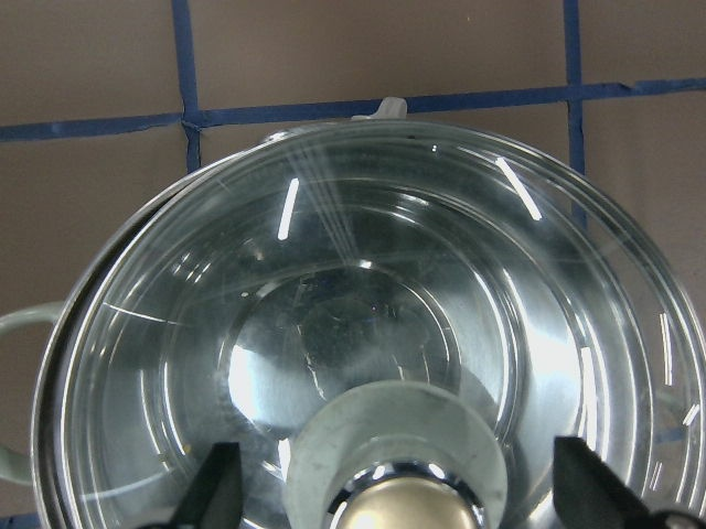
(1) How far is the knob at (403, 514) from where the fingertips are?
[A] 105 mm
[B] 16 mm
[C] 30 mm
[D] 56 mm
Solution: C
